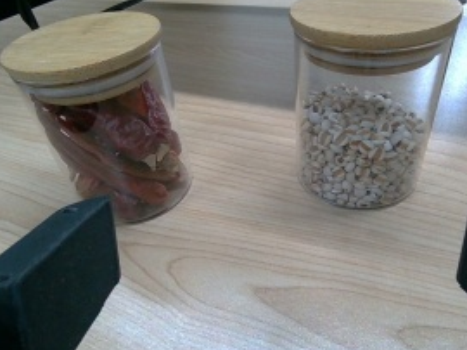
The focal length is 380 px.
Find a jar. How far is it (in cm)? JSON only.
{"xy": [374, 30], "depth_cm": 14.2}
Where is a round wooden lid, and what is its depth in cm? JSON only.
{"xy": [90, 45], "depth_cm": 16.0}
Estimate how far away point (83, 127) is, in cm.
16.4
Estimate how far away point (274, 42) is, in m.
0.38
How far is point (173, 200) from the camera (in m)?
0.21
